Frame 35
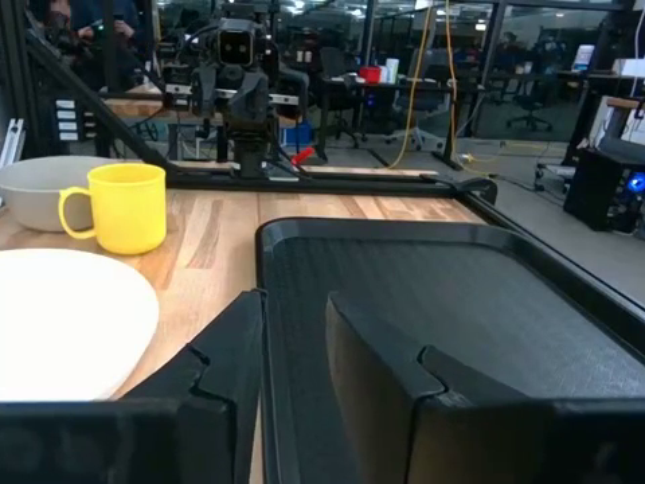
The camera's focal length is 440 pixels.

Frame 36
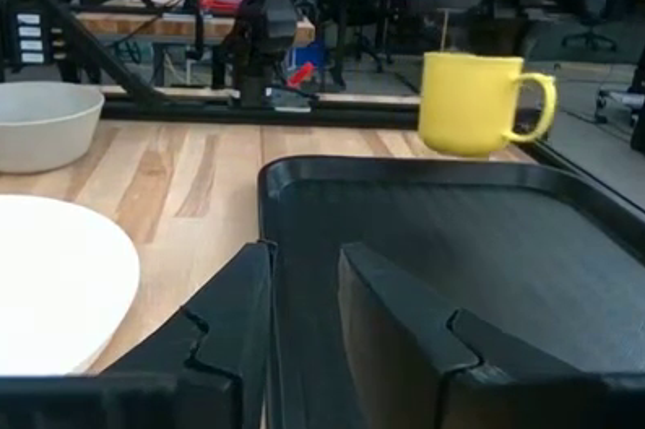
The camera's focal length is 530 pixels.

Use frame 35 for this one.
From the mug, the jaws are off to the right as seen in the photo.
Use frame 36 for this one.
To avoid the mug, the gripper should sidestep left.
